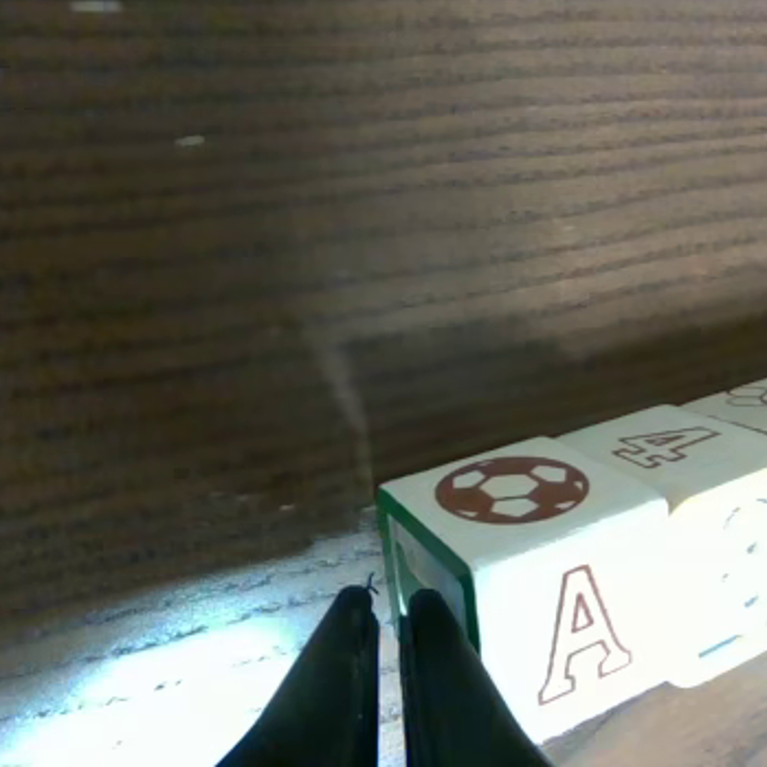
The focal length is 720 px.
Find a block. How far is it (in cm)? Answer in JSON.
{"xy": [519, 528], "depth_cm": 8.9}
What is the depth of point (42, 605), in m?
0.09
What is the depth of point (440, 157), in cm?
10.4
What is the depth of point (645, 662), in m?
0.10
